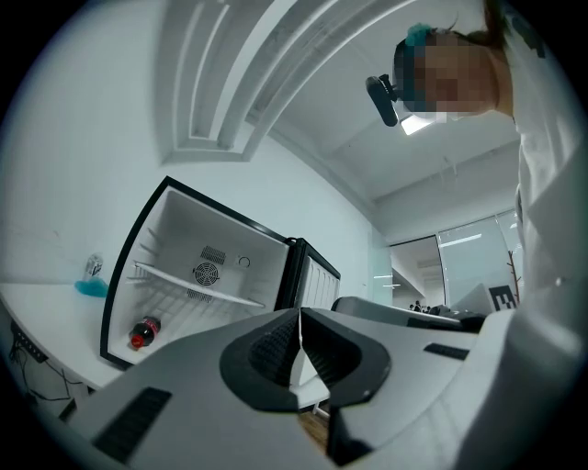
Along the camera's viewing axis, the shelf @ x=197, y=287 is 11.6in out.
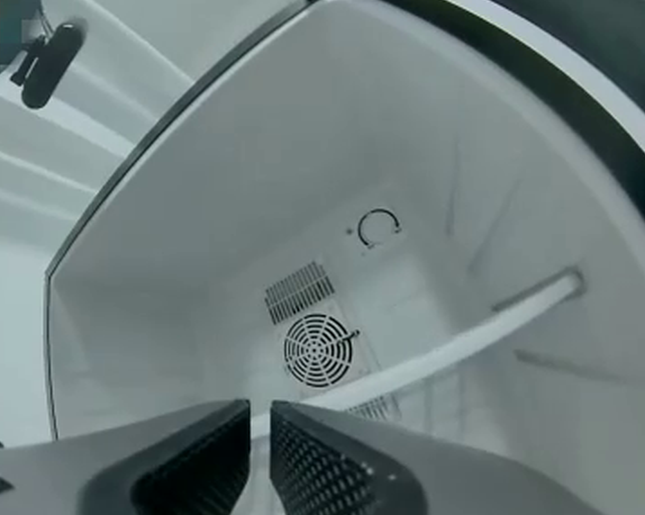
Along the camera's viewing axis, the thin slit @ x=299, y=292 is 12.7in out.
